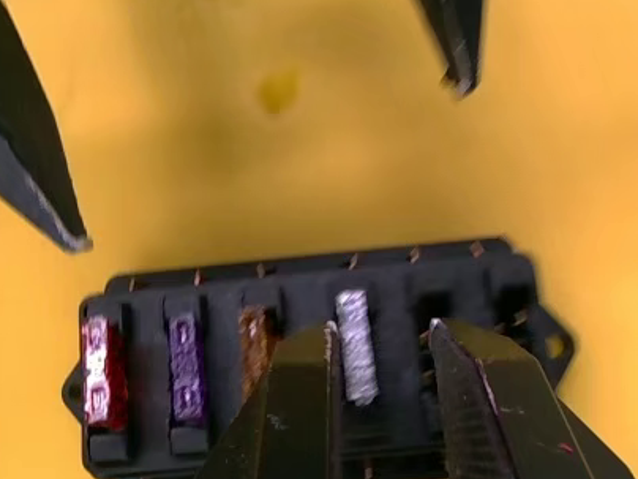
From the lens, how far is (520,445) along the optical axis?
2.51 inches

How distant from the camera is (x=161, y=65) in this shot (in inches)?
6.45

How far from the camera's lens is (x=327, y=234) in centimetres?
14.7

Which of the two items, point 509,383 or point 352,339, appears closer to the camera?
point 509,383

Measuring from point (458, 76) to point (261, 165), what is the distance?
0.060 metres

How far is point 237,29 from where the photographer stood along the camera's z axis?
0.543 ft

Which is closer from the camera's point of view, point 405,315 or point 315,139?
point 405,315

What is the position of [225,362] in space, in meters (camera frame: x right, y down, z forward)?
(-0.018, 0.023, 0.116)

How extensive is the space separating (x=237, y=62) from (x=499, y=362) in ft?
0.373

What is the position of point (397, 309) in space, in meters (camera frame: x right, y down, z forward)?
(0.015, 0.014, 0.119)

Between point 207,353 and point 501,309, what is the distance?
0.186 feet

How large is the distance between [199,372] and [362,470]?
0.037 meters

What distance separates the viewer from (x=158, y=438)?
11.3 cm

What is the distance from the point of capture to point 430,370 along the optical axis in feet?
0.378

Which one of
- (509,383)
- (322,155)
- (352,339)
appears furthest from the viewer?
(322,155)

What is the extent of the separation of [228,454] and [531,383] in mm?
36

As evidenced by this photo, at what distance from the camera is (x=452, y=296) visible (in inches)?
4.68

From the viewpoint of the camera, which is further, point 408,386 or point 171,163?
point 171,163

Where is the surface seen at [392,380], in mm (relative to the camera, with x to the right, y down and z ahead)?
(14, 26, 115)

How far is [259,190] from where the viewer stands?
15.2 cm

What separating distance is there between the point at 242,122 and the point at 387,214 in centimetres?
4.3

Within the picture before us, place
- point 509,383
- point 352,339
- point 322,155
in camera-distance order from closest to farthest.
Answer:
point 509,383 < point 352,339 < point 322,155

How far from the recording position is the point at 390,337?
117 mm
